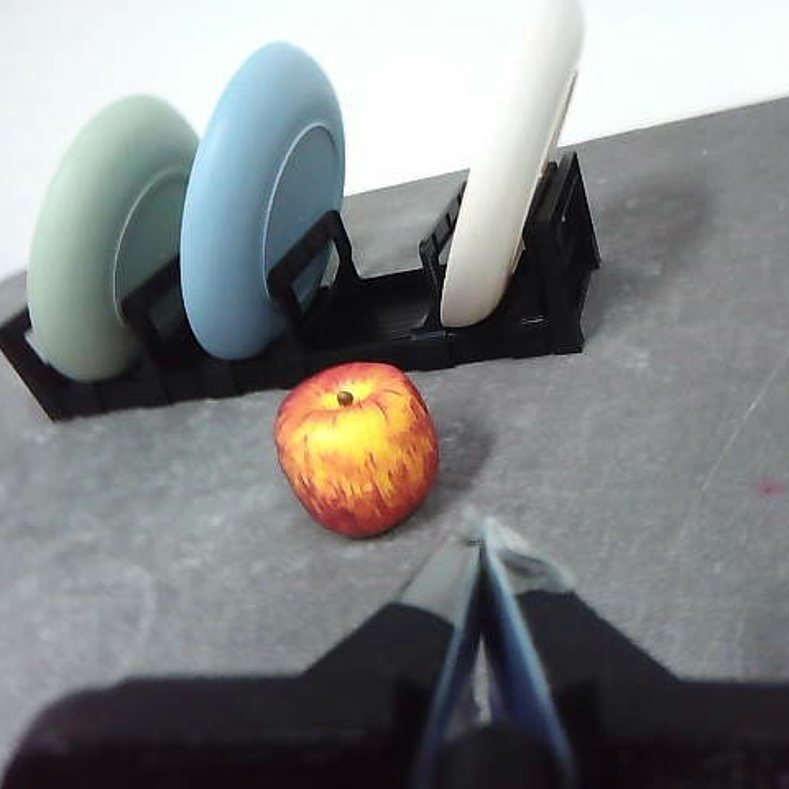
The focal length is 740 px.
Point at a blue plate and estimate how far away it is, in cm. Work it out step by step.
Position in the image: (257, 196)
Edges: (203, 347), (313, 62)
Size in pixels = √((313 - 203)² + (347 - 62)²) = 305 px
Actual size ≈ 18.0 cm
Distance from the camera = focal length × actual size / size in pixels = 740 × 18.0 / 305 = 43.7 cm
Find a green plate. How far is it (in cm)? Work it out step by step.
Position in the image: (99, 229)
Edges: (57, 368), (157, 99)
Size in pixels = √((157 - 57)² + (368 - 99)²) = 287 px
Actual size ≈ 18.2 cm
Distance from the camera = focal length × actual size / size in pixels = 740 × 18.2 / 287 = 46.9 cm
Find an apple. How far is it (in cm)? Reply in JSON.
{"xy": [354, 447], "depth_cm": 30.5}
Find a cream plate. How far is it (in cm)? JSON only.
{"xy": [512, 166], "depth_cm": 34.3}
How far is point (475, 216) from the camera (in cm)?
35.3
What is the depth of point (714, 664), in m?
0.240
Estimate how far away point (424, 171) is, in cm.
80.8
